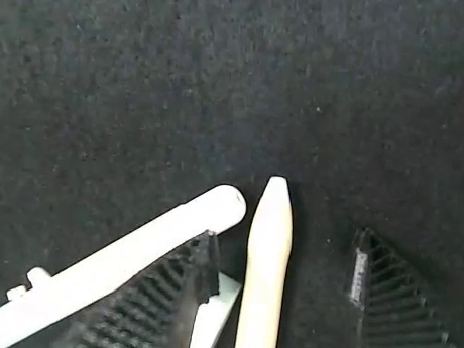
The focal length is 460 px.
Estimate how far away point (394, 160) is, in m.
0.121
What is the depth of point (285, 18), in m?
0.120
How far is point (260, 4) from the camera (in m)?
0.121
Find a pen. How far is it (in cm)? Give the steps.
Location: (264, 301)
Opposite edges: (241, 302), (281, 307)
Size in pixels = sqrt((281 - 241)^2 + (307 - 302)^2) = 40 px
Physical size ≈ 1.2 cm
Depth = focal length * physical size / size in pixels = 460 * 1.2 / 40 = 13.8 cm
